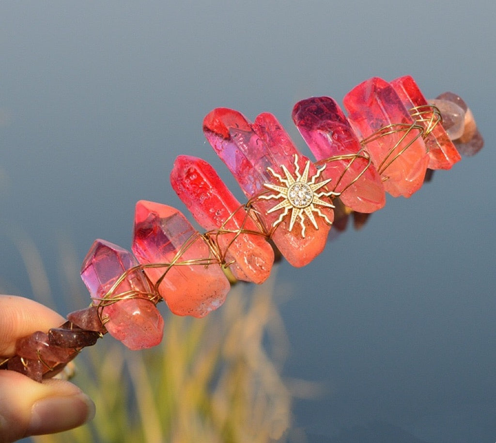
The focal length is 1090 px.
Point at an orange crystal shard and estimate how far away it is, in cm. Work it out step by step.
Position in the image: (256, 173)
Edge pixels: (224, 107), (315, 256)
Span in pixels = √((315 − 224)² + (256 − 107)²) = 175 px
Actual span ≈ 4.4 cm
Depth = focal length × actual span ÷ span in pixels = 1090 × 4.4 ÷ 175 = 27.4 cm
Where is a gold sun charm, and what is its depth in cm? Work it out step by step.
Position in the image: (300, 195)
Edge pixels: (271, 168), (329, 223)
Span in pixels = √((329 − 271)² + (223 − 168)²) = 80 px
Actual span ≈ 2.0 cm
Depth = focal length × actual span ÷ span in pixels = 1090 × 2.0 ÷ 80 = 27.2 cm
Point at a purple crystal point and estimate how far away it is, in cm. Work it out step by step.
Position in the image: (178, 260)
Edge pixels: (139, 201), (210, 310)
Span in pixels = √((210 − 139)² + (310 − 201)²) = 130 px
Actual span ≈ 3.2 cm
Depth = focal length × actual span ÷ span in pixels = 1090 × 3.2 ÷ 130 = 26.8 cm
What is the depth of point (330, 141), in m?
0.279
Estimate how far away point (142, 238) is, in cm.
26.5
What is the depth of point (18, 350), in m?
0.280
